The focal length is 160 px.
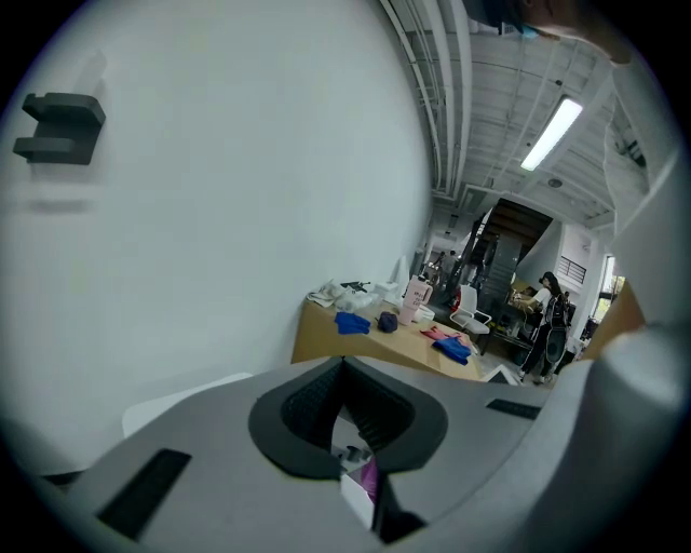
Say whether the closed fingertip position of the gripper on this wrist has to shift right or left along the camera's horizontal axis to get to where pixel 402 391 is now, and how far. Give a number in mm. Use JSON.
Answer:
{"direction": "right", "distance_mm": 18}

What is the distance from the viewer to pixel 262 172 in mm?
384

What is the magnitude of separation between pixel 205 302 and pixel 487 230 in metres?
4.547

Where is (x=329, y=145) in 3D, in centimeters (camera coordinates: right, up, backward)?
(-5.1, 51.2, -53.0)

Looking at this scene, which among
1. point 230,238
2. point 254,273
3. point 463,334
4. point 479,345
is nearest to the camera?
point 230,238

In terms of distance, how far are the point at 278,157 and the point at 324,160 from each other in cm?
20.9

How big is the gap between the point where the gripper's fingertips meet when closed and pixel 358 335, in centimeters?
51.3

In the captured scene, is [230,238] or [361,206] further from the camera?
[361,206]

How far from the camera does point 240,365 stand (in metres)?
0.526

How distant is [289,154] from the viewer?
0.425 meters

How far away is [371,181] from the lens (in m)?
0.873

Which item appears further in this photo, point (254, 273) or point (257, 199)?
point (254, 273)

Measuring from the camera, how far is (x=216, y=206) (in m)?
0.323

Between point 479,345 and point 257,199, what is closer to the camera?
point 257,199

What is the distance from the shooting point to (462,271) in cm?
346.2

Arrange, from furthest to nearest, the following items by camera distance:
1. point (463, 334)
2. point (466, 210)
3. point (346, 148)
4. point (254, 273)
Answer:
point (466, 210)
point (463, 334)
point (346, 148)
point (254, 273)

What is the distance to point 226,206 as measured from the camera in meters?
0.343

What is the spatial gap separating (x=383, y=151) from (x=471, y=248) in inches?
162.39

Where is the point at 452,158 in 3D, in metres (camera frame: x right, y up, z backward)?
(1.476, 1.601, -1.653)

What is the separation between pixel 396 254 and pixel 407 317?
121.0cm

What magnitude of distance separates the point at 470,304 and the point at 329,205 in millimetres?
2758

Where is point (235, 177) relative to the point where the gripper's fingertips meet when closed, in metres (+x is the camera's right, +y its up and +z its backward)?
(-0.279, 0.306, -0.222)

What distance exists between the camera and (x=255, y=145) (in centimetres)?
33.2

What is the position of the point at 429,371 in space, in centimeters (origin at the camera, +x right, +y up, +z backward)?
(29.3, -32.0, -47.3)

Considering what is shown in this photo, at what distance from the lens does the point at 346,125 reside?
0.546 metres

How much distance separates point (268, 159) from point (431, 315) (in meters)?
2.053

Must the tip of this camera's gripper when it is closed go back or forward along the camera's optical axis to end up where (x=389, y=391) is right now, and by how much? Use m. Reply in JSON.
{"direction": "back", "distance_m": 0.045}
